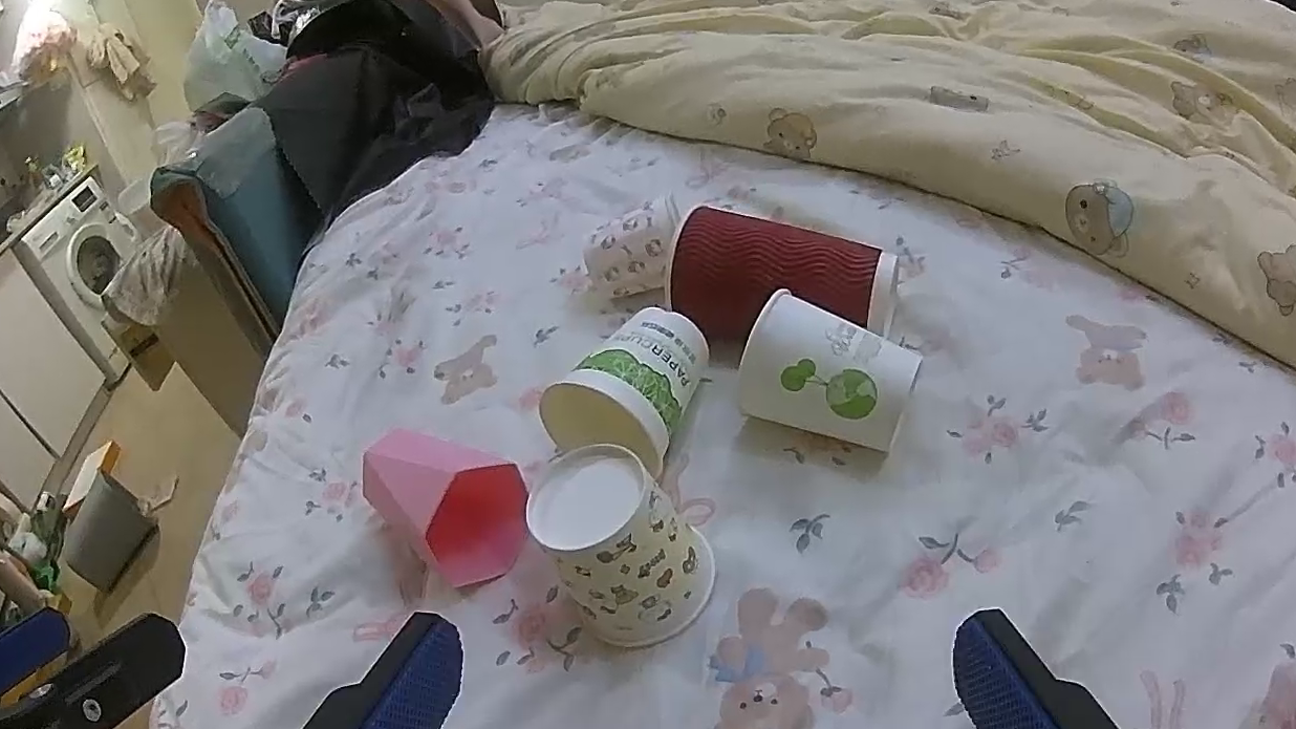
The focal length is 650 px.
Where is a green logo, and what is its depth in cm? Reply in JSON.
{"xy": [837, 388], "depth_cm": 30.6}
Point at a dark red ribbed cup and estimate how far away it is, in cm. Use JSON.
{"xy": [781, 273], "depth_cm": 36.1}
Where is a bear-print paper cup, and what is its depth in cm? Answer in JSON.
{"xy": [629, 555], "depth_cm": 24.8}
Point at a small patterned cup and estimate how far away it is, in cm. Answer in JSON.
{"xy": [629, 251], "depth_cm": 43.7}
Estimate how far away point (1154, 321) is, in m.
0.33
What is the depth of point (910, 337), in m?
0.37
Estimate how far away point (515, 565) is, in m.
0.33
